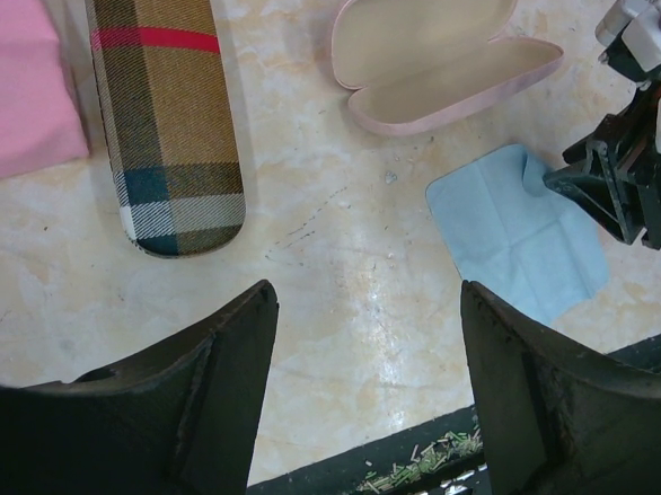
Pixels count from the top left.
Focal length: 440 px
The brown plaid case at (156, 50) lies to the gripper's left.
Along the gripper's pointing direction, the pink case at (420, 50) lies ahead of the fingertips by 215 mm.
The sideways correction needed to align the end effector with the light blue cloth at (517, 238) is 111 mm to the right.
Compared with the jaws, the pink case at (420, 50) is off to the right.
From the viewpoint of this photo, the light blue cloth is 331 mm away.
